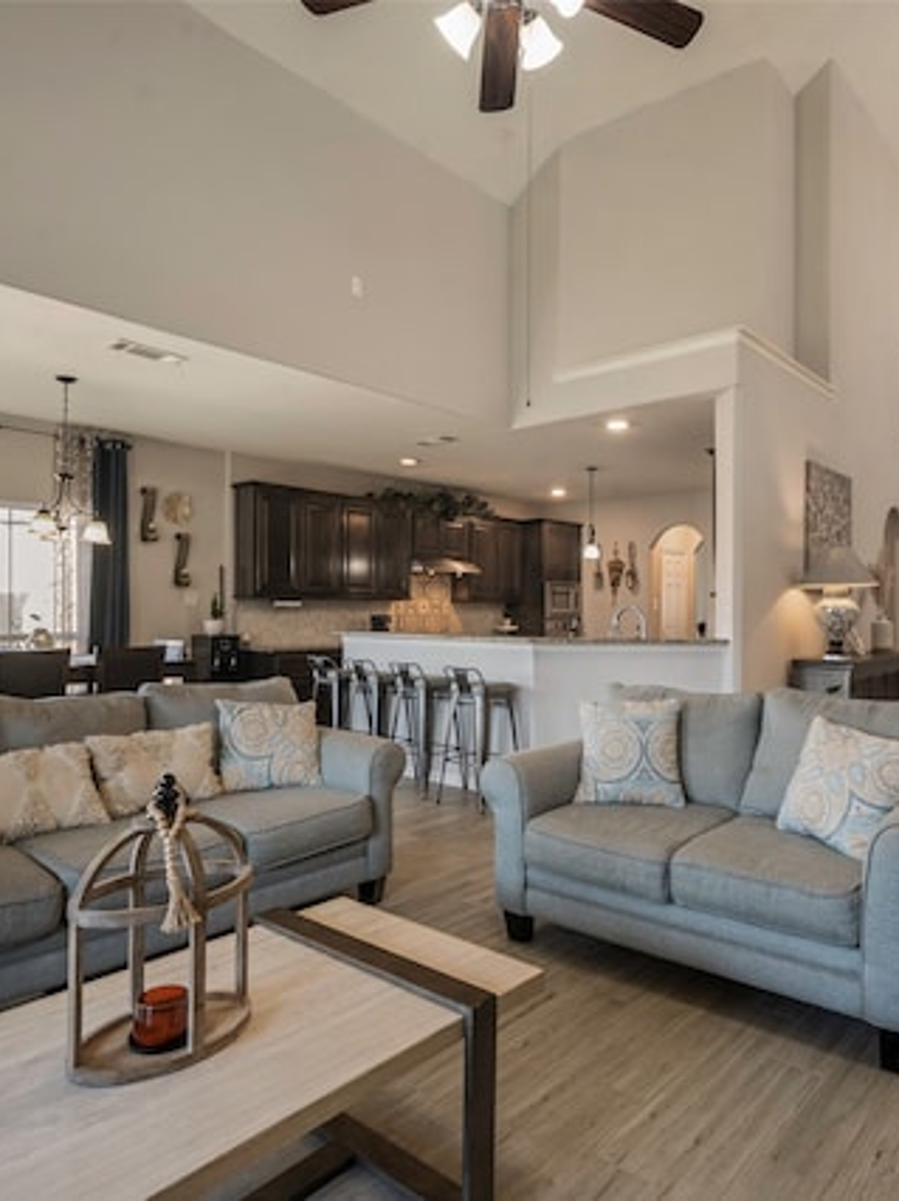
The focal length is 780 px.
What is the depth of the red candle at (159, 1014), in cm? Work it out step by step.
Edge pixels: (158, 985), (158, 1053)
Physical size ≈ 13.3 cm
Apparent size = 1053 - 985 = 68 px
Depth = focal length × physical size / apparent size = 780 × 13.3 / 68 = 152.6 cm
